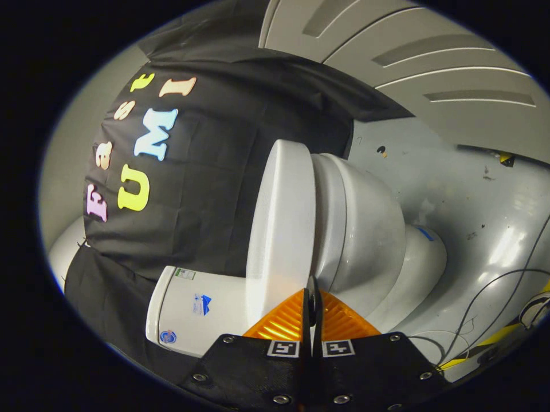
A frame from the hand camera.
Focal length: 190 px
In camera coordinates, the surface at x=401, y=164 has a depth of 561 mm.
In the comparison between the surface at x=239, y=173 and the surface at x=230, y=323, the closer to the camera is the surface at x=230, y=323.
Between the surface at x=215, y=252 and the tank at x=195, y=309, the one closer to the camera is the tank at x=195, y=309.
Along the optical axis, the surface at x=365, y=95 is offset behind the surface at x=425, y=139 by 283 mm.
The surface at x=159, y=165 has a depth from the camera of 978 mm.
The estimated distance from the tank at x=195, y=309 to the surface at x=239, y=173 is 800 mm.
